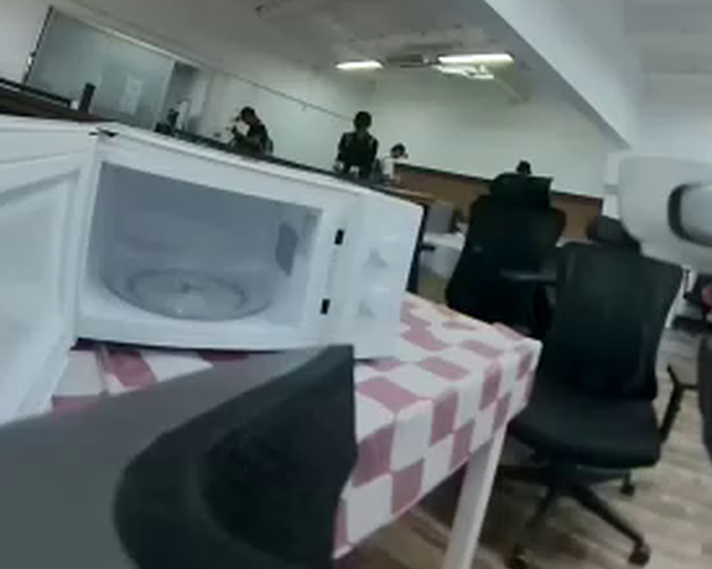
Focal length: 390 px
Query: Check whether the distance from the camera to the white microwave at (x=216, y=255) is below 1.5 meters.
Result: Yes.
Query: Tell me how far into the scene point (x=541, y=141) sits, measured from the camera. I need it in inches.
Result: 190.4
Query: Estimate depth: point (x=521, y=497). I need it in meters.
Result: 1.394
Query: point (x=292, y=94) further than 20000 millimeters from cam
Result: No.
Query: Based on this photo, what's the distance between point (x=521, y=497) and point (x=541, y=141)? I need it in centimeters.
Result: 485.9
